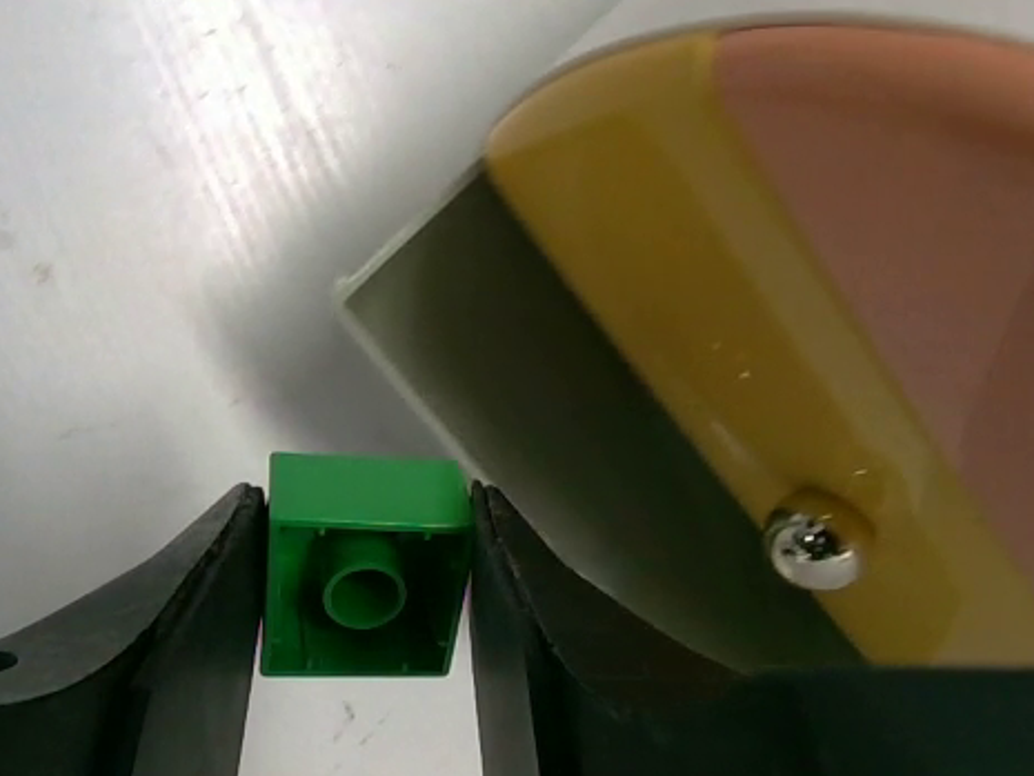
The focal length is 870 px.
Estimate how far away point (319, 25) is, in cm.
28.2
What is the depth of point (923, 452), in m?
0.158
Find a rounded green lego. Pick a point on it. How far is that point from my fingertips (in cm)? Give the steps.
Where the fingertips would meet: pixel (368, 508), depth ≈ 14.9 cm
Rounded green lego: pixel (363, 597), depth ≈ 13.4 cm
Ahead = object depth - fingertip depth = 13.4 - 14.9 = -1.5 cm
Right of the fingertips ≈ 0.0 cm
Down from the fingertips ≈ 1.2 cm
Straight-line distance = √(ahead² + right² + down²) = √((-1.5)² + 0.0² + 1.2²) = 1.9 cm
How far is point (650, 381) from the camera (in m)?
0.218
